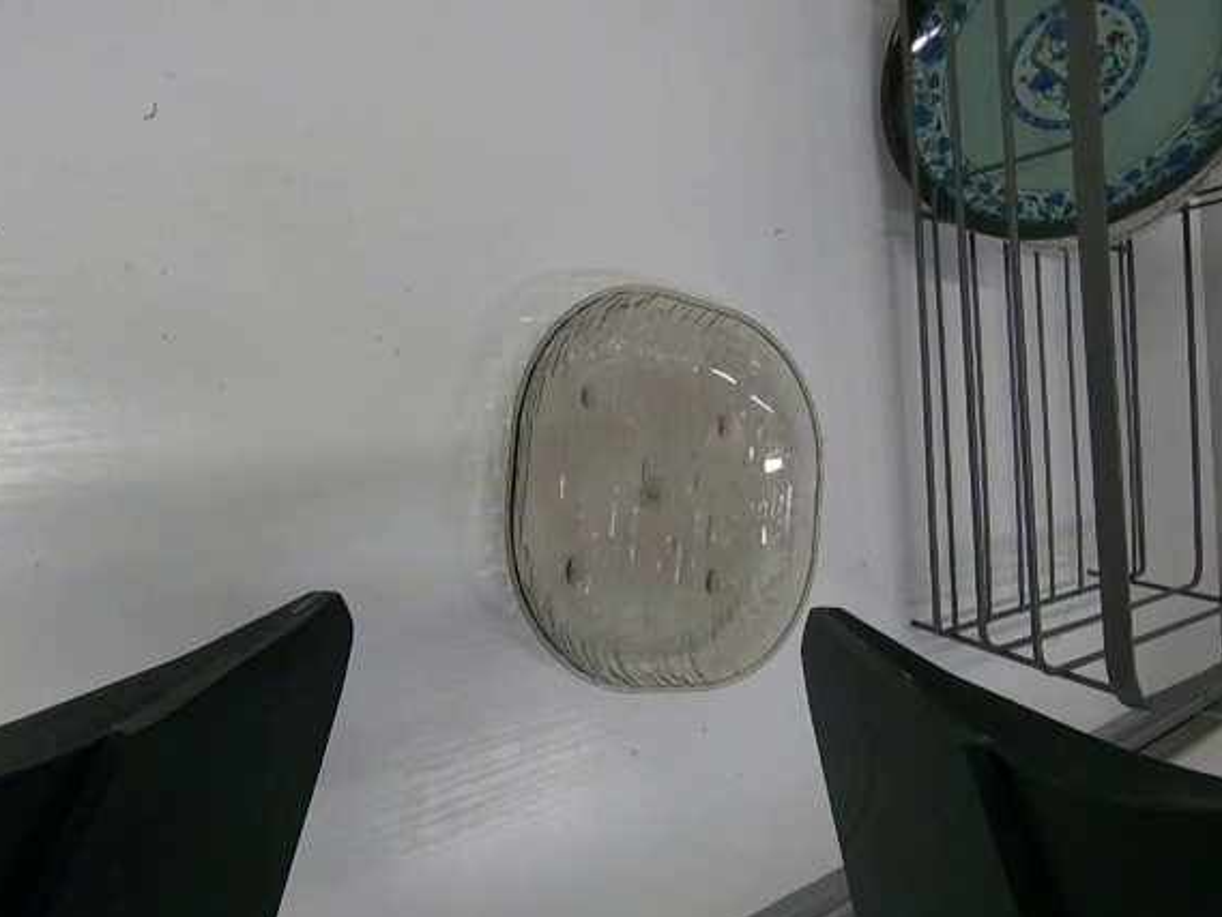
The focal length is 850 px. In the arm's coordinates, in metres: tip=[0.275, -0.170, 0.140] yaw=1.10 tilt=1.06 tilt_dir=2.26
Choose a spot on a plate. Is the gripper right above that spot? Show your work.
Plate: pixel (1195, 69)
Where the gripper would land: (341, 591)
Offset right in the picture ~ 0.291 m
Offset up in the picture ~ 0.205 m
Picture right, in the arm's axes = (cos(yaw), sin(yaw)) = (cos(1.10), sin(1.10)) = (0.454, 0.891)
Picture up, in the arm's axes = (-sin(yaw), cos(yaw)) = (-0.891, 0.454)
Move = offset right * picture right + offset up * picture up = 0.291 * (0.454, 0.891) + 0.205 * (-0.891, 0.454) = (-0.051, 0.352) m
Target = tip + move = (0.275, -0.170) + (-0.051, 0.352) = (0.224, 0.182) m
Distance to move = sqrt((-0.051)**2 + 0.352**2) = 0.356 m
Lined up (within 0.02 m)? 0.356 >= 0.02, so no
